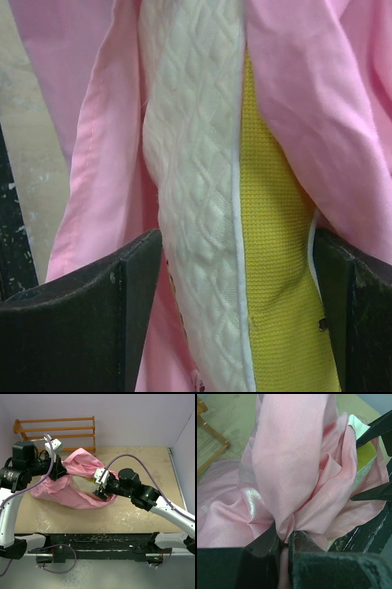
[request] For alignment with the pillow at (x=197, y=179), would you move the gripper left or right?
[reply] Left
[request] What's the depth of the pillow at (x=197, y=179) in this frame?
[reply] 12.1 cm
